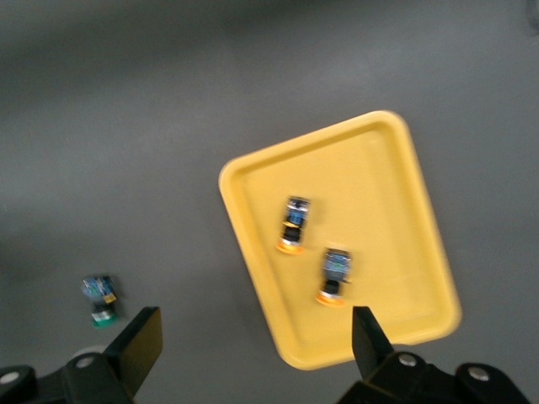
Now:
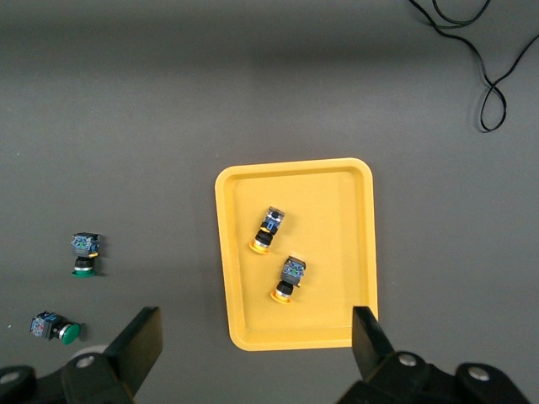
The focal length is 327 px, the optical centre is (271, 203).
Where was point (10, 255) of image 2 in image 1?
[26, 317]
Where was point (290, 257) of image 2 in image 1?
[328, 250]
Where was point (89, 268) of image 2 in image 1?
[111, 316]
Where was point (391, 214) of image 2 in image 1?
[439, 168]
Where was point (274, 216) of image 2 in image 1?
[298, 206]
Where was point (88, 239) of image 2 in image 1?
[100, 283]
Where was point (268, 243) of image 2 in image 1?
[298, 240]
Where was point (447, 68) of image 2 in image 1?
out of view
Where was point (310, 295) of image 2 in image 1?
[363, 289]
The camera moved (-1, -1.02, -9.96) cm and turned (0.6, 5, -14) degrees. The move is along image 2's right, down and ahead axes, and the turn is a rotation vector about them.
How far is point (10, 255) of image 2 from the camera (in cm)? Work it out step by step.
Same point in image 1: (26, 317)
Lens distortion: small
With the camera's turn undone = (26, 317) rotated by (-0.6, -5, 14) degrees = (-46, 258)
Shift in x = -46 - 10 = -56 px
Pixels from centre = -46 - 271 = -317 px
Depth = (focal length * move right - pixels from centre * move ahead) / shift = (327 * (-1) - (-317) * (-9.96)) / (-56) = (-327 - 3157.32) / (-56) = -3484.32 / (-56) = 62.2 cm
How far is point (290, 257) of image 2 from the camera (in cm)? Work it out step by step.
Same point in image 1: (328, 250)
Lens distortion: small
With the camera's turn undone = (328, 250) rotated by (-0.6, -5, 14) degrees = (286, 262)
Shift in y = 262 - 257 = 5 px, too small to triangulate
Depth by eye ≈ 59.0 cm
